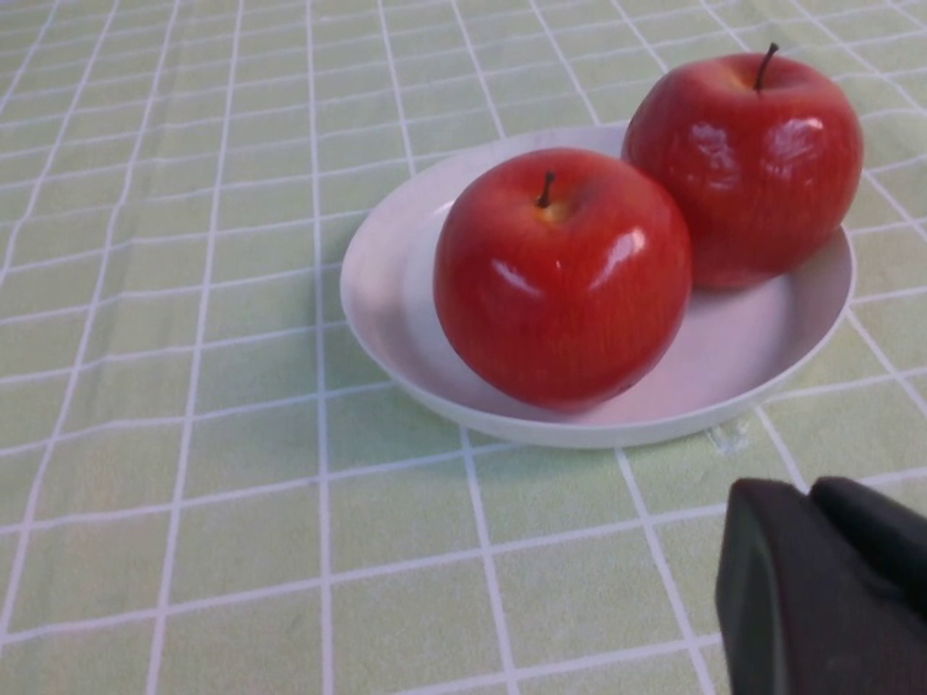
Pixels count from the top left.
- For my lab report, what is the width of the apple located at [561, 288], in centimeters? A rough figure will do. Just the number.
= 8
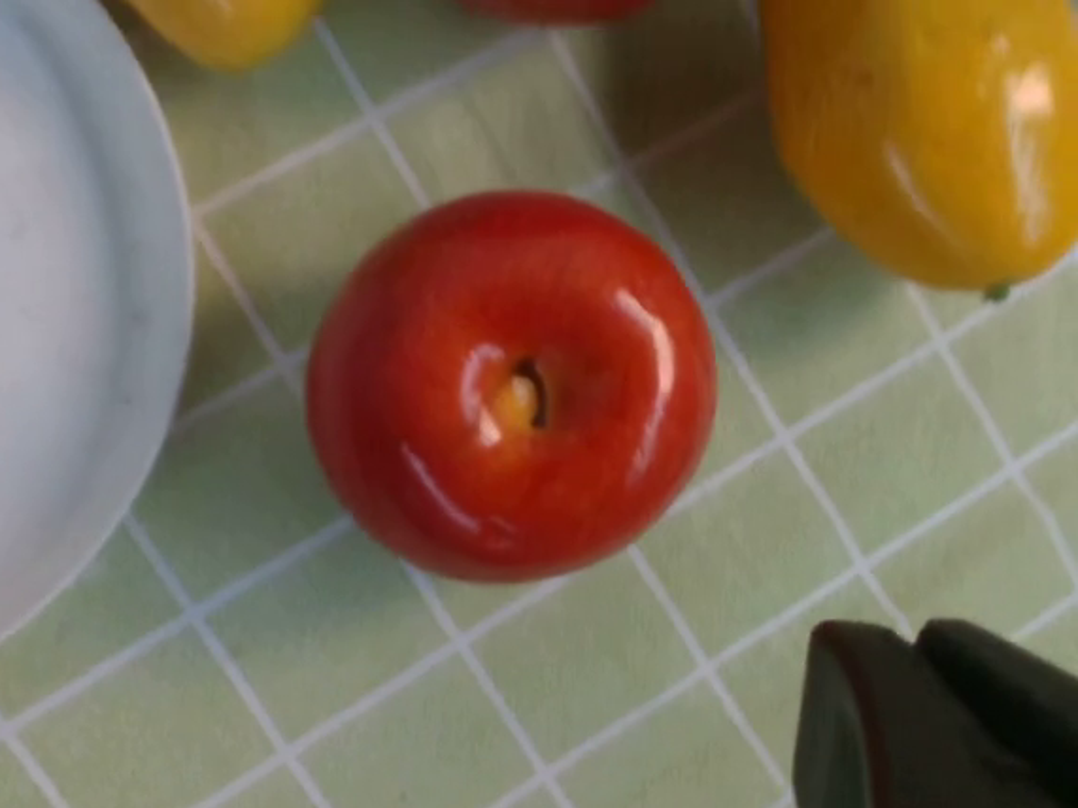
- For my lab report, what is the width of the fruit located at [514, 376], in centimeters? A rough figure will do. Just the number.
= 8
